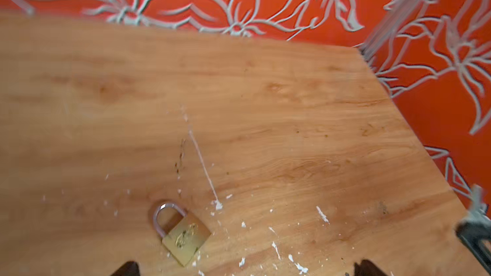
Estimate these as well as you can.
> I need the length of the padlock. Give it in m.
About 0.075 metres
